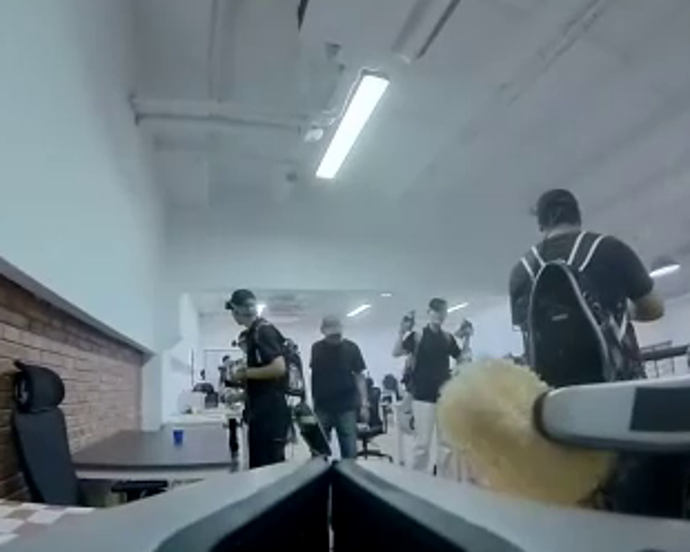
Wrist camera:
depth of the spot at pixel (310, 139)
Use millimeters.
Around 2423 mm.
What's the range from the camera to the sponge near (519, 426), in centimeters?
13.5 cm.
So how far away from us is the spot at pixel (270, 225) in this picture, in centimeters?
Looks like 376.1 cm.
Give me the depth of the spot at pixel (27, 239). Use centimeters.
80.8 cm.
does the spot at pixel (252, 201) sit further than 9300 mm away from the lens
no
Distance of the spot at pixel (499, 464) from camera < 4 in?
no
